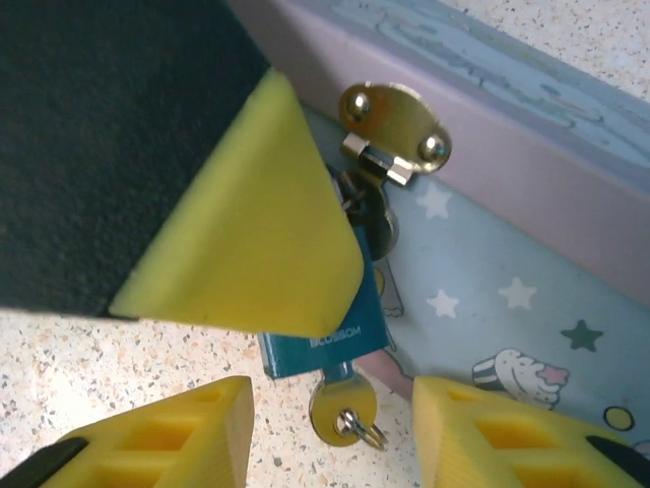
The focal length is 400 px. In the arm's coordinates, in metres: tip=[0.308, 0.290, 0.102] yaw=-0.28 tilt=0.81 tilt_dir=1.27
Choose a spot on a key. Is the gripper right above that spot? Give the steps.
Key: pixel (341, 415)
Going straight down, the gripper lands at: (332, 395)
Gap right in the image: about 0.002 m
Gap up in the image: about -0.004 m
Image right, in the arm's axes = (cos(yaw), sin(yaw)) = (cos(-0.28), sin(-0.28)) = (0.961, -0.276)
Image up, in the arm's axes = (-sin(yaw), cos(yaw)) = (0.276, 0.961)
Move = gap right * image right + gap up * image up = 0.002 * (0.961, -0.276) + (-0.004) * (0.276, 0.961) = (0.001, -0.004) m
Goal = tip + move = (0.308, 0.290) + (0.001, -0.004) = (0.309, 0.286) m
Length of the move = sqrt(0.001^2 + (-0.004)^2) = 0.004 m
Lined up (within 0.02 m)? 0.004 < 0.02, so yes
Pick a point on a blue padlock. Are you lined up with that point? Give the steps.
Blue padlock: pixel (323, 341)
Going straight down, the gripper lands at: (332, 395)
Gap right in the image: about -0.002 m
Gap up in the image: about 0.009 m
Image right, in the arm's axes = (cos(yaw), sin(yaw)) = (cos(-0.28), sin(-0.28)) = (0.961, -0.276)
Image up, in the arm's axes = (-sin(yaw), cos(yaw)) = (0.276, 0.961)
Move = gap right * image right + gap up * image up = -0.002 * (0.961, -0.276) + 0.009 * (0.276, 0.961) = (0.001, 0.009) m
Goal = tip + move = (0.308, 0.290) + (0.001, 0.009) = (0.309, 0.299) m
Length of the move = sqrt(0.001^2 + 0.009^2) = 0.009 m
Lined up (within 0.02 m)? 0.009 < 0.02, so yes
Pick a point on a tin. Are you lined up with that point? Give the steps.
Tin: pixel (528, 254)
Going straight down, the gripper lands at: (332, 395)
Gap right in the image: about 0.037 m
Gap up in the image: about 0.024 m
Image right, in the arm's axes = (cos(yaw), sin(yaw)) = (cos(-0.28), sin(-0.28)) = (0.961, -0.276)
Image up, in the arm's axes = (-sin(yaw), cos(yaw)) = (0.276, 0.961)
Move = gap right * image right + gap up * image up = 0.037 * (0.961, -0.276) + 0.024 * (0.276, 0.961) = (0.042, 0.013) m
Goal = tip + move = (0.308, 0.290) + (0.042, 0.013) = (0.350, 0.303) m
Length of the move = sqrt(0.042^2 + 0.013^2) = 0.044 m
Lined up (within 0.02 m)? 0.044 >= 0.02, so no
